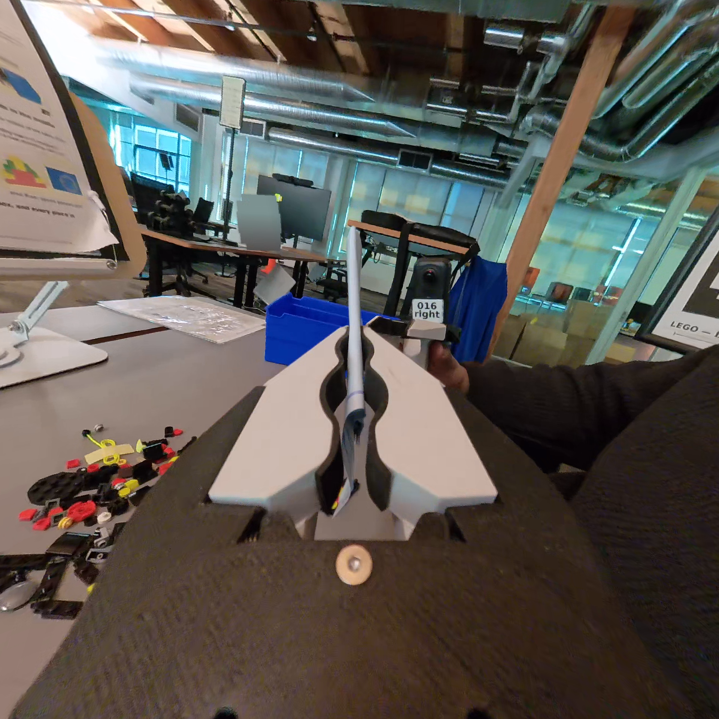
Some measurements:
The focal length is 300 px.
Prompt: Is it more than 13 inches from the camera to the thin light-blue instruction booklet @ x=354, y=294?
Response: No.

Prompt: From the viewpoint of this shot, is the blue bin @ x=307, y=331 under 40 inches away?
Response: Yes.

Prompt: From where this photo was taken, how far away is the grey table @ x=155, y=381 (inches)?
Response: I'd estimate 16.6 inches.

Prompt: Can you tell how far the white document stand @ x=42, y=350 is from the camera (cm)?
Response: It's 41.7 centimetres away.

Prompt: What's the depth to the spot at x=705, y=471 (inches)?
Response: About 8.1 inches from the camera.

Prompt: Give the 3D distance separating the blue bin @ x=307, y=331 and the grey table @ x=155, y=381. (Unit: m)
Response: About 0.239 metres apart.

